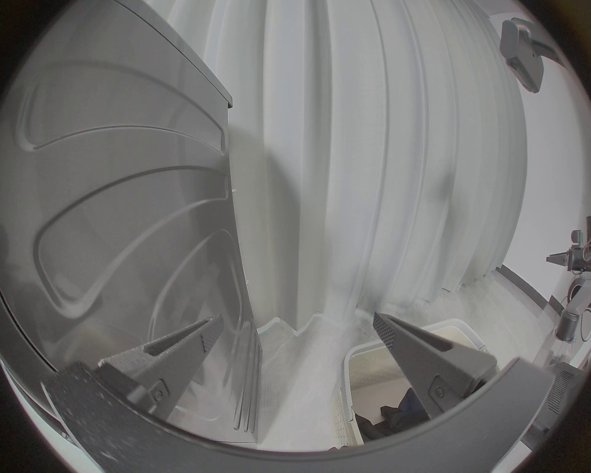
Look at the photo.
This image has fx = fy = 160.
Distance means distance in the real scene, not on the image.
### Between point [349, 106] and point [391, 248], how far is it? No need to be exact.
Straight line: 0.52 m.

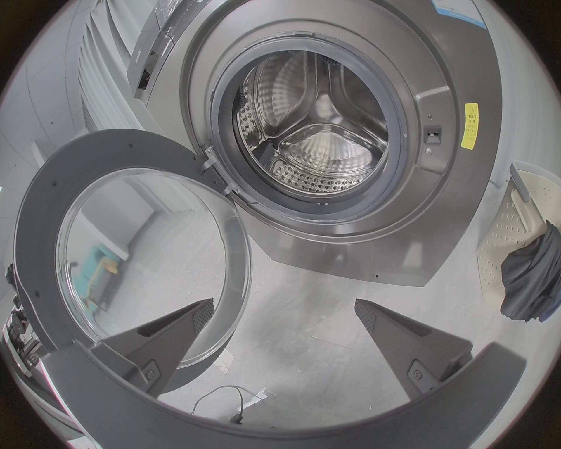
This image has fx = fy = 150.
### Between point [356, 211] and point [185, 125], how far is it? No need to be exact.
Straight line: 0.37 m.

